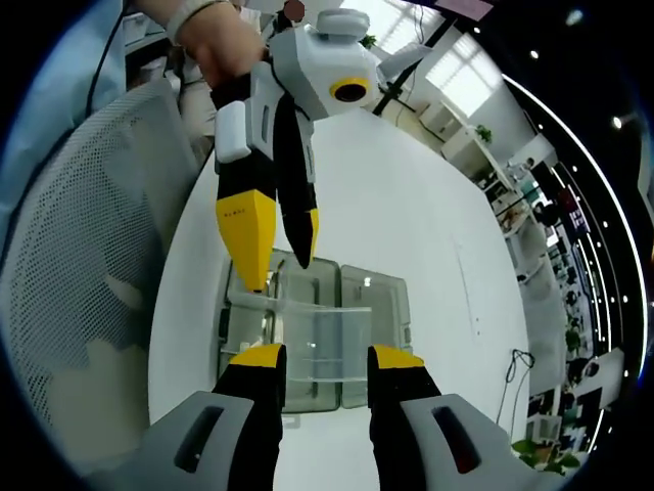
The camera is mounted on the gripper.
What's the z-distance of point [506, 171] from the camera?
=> 263.9 cm
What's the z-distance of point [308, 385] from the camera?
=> 20.6 cm
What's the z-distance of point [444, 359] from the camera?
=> 30.9 cm
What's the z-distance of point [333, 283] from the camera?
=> 24.0 cm
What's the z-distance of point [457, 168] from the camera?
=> 308.6 cm
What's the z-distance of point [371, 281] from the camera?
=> 27.4 cm
